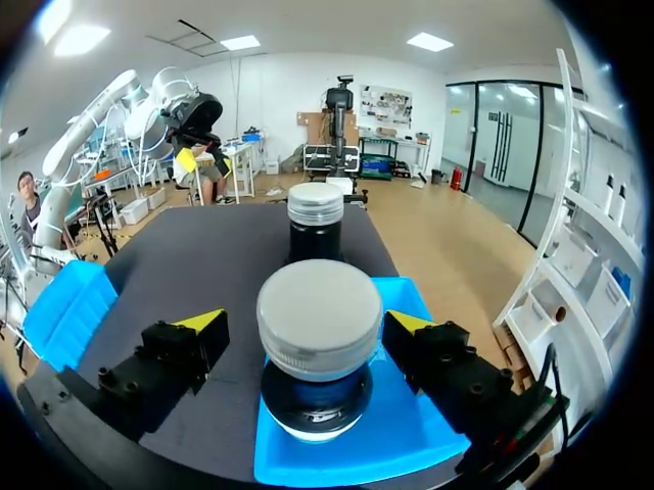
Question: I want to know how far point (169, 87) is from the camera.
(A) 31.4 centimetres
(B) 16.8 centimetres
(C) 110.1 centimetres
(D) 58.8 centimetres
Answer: A

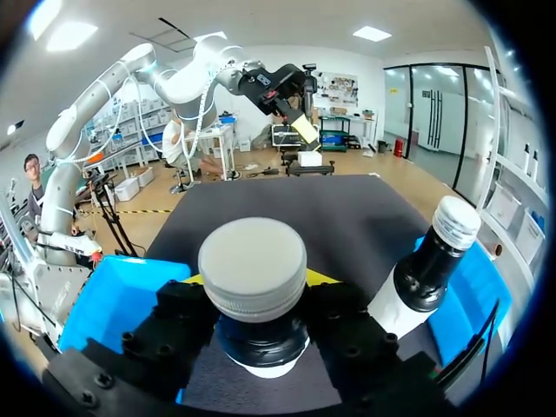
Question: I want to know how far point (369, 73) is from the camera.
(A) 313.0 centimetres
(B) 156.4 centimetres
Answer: A

